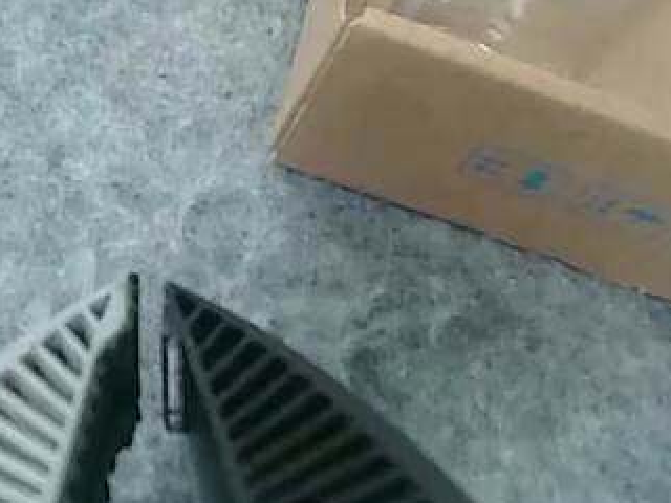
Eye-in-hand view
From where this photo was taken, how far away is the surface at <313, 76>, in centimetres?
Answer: 15.4
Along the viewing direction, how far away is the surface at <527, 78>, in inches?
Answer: 5.7
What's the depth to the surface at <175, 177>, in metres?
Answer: 0.180
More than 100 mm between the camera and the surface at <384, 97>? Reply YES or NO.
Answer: YES
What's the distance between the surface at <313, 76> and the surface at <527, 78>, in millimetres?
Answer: 34
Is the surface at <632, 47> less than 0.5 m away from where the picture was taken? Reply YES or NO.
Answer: YES
